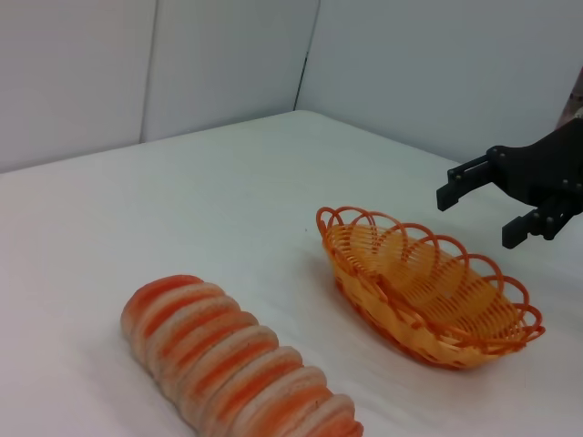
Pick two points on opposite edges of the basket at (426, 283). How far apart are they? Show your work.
Physical size ≈ 14.8 cm
Edge pixels: (321, 236), (523, 347)
Size in pixels = √((523 - 321)² + (347 - 236)²) = 230 px
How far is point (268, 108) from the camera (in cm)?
81.5
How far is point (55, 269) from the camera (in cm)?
35.1
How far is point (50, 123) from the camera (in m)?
0.473
